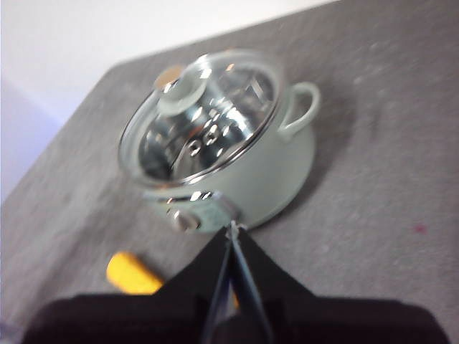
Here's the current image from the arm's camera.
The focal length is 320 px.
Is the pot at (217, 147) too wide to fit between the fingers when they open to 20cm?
Yes.
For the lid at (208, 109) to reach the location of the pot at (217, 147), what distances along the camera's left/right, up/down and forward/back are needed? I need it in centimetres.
Right: 1.3cm, down: 5.6cm, forward: 1.1cm.
